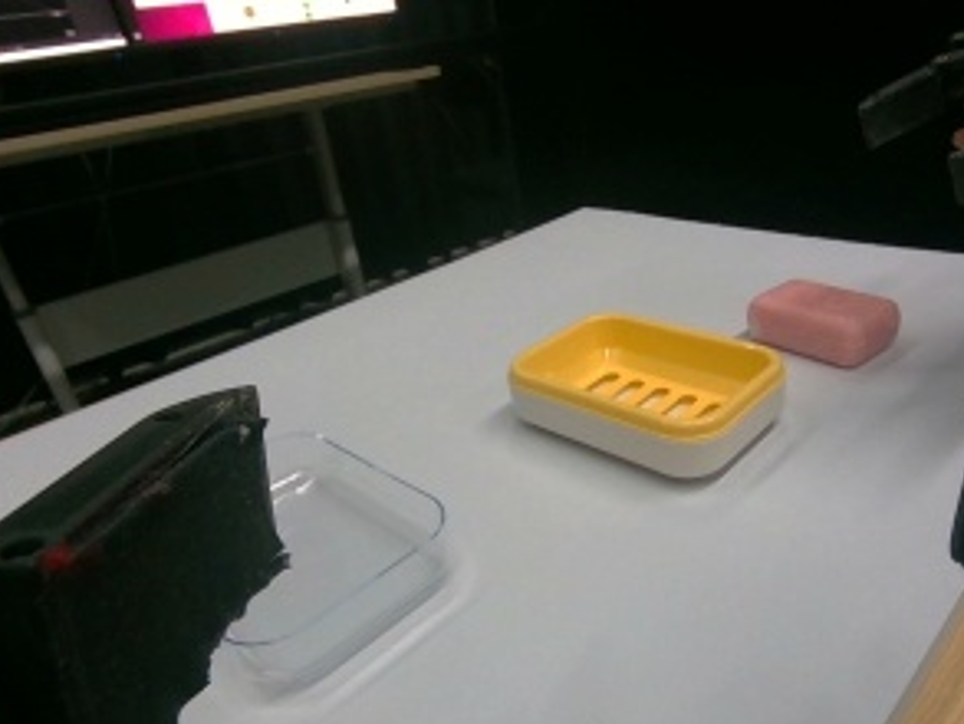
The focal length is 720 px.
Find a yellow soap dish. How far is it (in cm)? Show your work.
Pixel: (659, 389)
Edge pixels: (513, 359), (768, 423)
Span in pixels = √((768 − 513)² + (423 − 359)²) = 263 px
True span ≈ 13.8 cm
Distance = focal length × true span ÷ span in pixels = 720 × 13.8 ÷ 263 = 37.8 cm
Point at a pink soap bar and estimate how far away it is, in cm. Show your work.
Pixel: (814, 320)
Edge pixels: (750, 304), (890, 339)
Span in pixels = √((890 − 750)² + (339 − 304)²) = 144 px
True span ≈ 8.3 cm
Distance = focal length × true span ÷ span in pixels = 720 × 8.3 ÷ 144 = 41.5 cm
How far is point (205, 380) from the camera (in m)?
0.504
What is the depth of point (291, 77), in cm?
151.6
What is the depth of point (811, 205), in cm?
116.2
